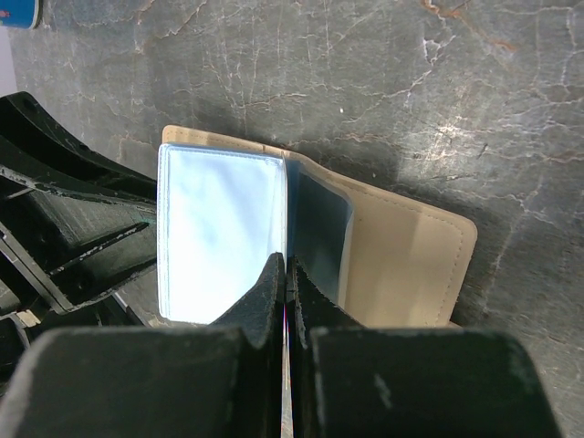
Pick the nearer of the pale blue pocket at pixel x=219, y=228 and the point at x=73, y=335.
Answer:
the point at x=73, y=335
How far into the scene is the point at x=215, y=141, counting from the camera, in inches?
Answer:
7.5 inches
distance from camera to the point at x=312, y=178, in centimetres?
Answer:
15.4 centimetres
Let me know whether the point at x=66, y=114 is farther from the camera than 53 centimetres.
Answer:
no
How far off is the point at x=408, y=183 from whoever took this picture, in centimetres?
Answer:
13.2 centimetres
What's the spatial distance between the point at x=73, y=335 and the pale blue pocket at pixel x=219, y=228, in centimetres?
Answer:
14.7 centimetres
